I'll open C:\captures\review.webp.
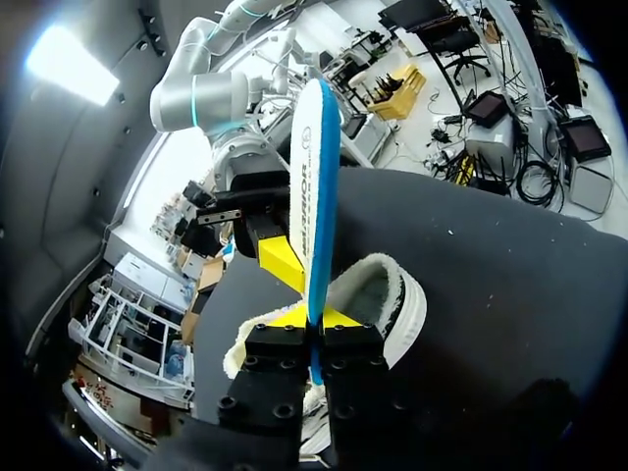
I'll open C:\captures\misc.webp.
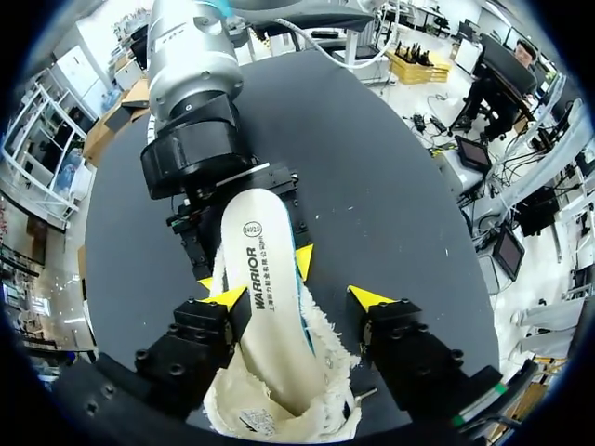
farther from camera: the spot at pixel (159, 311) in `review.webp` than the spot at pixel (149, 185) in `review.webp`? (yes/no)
no
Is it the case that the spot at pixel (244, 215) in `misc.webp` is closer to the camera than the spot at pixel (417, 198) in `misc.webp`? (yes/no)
yes
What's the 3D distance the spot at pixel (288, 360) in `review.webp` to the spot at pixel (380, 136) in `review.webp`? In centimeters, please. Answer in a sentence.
The distance is about 188 centimeters.
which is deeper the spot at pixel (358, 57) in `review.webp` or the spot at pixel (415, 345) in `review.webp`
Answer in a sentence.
The spot at pixel (358, 57) in `review.webp` is the more distant one.
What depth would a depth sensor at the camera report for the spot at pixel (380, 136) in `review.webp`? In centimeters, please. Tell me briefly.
Somewhere near 163 centimeters.
